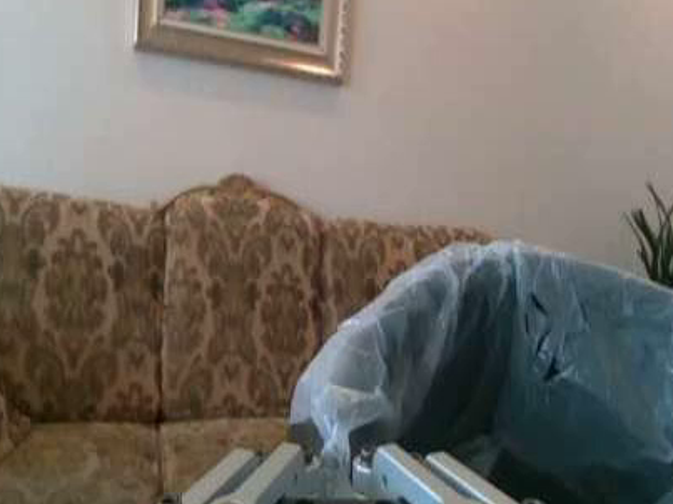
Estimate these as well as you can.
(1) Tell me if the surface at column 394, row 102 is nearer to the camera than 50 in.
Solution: no
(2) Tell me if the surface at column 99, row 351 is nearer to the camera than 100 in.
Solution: yes
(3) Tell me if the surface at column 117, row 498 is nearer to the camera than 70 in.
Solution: yes
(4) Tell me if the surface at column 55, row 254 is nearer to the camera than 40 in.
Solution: no
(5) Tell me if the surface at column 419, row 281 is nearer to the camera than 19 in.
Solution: yes
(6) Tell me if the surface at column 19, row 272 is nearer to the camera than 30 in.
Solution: no
